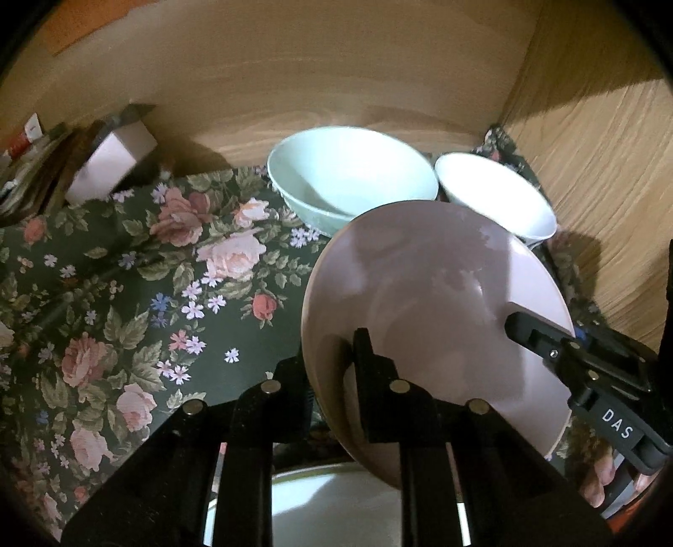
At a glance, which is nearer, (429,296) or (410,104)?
(429,296)

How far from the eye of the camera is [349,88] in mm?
209

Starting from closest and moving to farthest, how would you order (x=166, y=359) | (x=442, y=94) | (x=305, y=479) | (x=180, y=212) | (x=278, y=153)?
(x=305, y=479)
(x=166, y=359)
(x=180, y=212)
(x=278, y=153)
(x=442, y=94)

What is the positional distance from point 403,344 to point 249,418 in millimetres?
101

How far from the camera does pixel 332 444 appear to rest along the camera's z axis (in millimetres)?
125

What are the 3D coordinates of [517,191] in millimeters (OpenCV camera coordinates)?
(212, -95, 239)

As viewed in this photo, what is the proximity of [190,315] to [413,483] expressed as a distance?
6.53 inches

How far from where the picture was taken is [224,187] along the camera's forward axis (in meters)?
0.20

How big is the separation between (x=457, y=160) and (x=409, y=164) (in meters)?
0.07

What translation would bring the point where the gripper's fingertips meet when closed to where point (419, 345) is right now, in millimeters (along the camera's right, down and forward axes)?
(49, 8, 13)

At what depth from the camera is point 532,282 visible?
134 millimetres

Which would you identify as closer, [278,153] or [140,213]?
[140,213]

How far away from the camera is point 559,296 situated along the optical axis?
0.12m

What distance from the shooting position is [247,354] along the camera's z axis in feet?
0.49

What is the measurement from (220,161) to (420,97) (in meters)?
0.23

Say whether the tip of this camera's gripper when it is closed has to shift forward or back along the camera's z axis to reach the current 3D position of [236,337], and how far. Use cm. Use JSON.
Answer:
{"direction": "forward", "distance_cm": 2.5}

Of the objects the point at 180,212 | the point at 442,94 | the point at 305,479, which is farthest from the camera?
the point at 442,94

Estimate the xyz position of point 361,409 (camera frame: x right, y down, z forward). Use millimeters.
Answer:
(8, 43, 73)

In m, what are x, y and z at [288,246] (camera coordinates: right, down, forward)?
(-0.038, -0.020, 0.202)

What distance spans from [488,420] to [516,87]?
0.39 m

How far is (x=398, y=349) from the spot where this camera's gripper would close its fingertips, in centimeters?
3.7

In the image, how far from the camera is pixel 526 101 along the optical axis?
0.705ft

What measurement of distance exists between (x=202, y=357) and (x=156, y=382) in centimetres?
4.0

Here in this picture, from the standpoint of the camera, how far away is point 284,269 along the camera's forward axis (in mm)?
189

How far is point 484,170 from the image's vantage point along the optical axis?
0.25m

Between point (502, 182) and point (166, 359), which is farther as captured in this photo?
point (502, 182)

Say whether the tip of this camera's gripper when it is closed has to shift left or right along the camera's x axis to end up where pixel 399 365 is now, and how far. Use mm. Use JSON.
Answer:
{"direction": "right", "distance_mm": 35}
